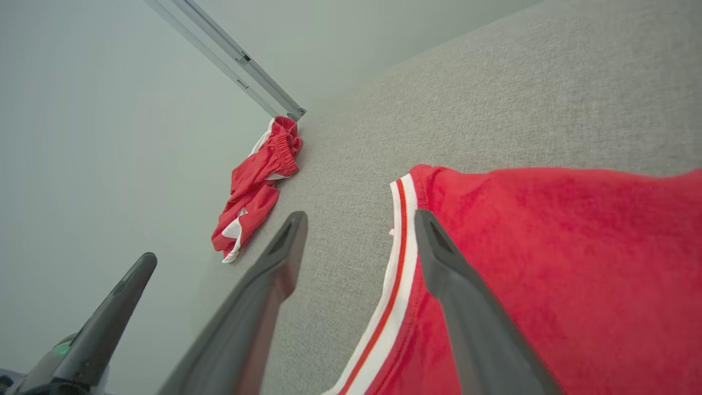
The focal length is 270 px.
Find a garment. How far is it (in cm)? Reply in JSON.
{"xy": [269, 165], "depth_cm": 38.4}
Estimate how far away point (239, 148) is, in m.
0.89
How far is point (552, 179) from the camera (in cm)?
12.9
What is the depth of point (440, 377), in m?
0.13
